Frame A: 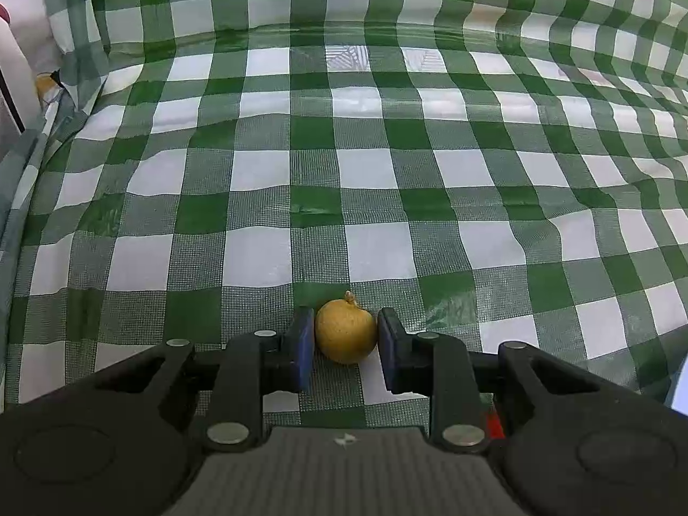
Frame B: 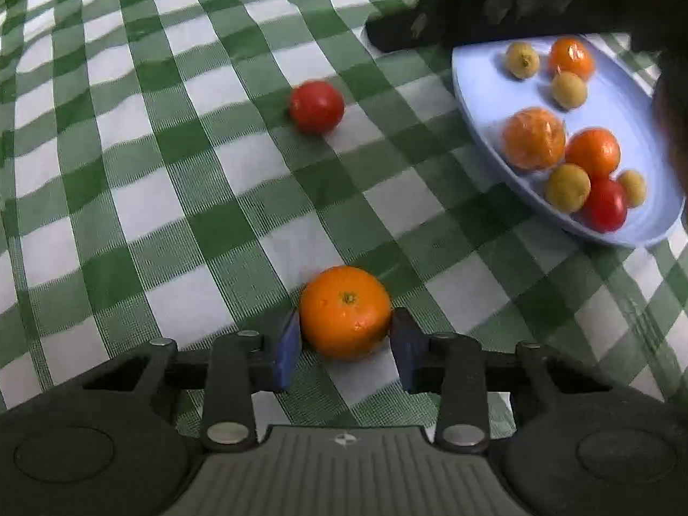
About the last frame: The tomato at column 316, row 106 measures 3.2 cm across.
